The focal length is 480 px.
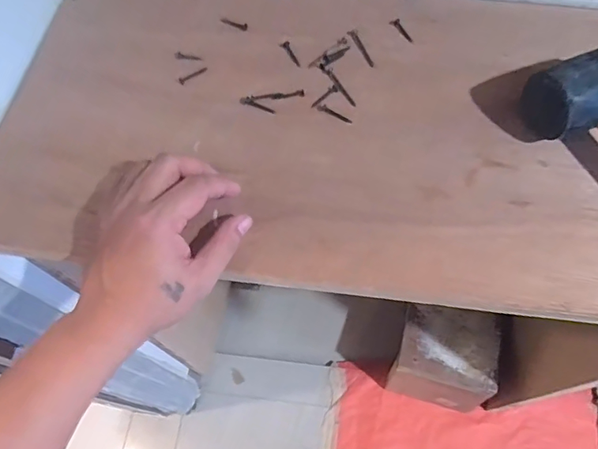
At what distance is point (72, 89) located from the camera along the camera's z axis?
1.525 feet

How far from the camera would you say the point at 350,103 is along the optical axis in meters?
0.441

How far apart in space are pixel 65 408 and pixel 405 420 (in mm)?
990

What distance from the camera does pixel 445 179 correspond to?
1.311ft

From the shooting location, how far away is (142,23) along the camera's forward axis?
49.6cm

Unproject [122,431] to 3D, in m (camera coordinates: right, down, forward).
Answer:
(-0.427, 0.500, 1.172)

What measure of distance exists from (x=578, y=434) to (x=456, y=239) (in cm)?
102.1

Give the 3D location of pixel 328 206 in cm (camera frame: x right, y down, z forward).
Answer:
(2.4, -1.5, 39.6)

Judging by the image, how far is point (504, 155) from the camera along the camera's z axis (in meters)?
0.408

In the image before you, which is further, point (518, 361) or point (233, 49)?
point (518, 361)

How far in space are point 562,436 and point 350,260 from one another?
3.440ft

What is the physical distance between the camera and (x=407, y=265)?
370 millimetres

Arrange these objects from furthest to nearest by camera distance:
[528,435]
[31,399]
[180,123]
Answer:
[528,435], [180,123], [31,399]

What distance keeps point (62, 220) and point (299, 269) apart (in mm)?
203

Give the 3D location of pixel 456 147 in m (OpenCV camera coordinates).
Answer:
(0.137, -0.067, 0.411)

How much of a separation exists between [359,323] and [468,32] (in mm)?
923

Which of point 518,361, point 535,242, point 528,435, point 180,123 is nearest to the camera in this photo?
point 535,242

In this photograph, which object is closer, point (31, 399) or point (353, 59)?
point (31, 399)

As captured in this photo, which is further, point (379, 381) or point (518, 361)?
point (379, 381)

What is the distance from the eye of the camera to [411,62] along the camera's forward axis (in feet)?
1.496

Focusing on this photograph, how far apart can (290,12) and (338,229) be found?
9.87 inches

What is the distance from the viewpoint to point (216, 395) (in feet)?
3.934

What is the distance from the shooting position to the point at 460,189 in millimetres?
396
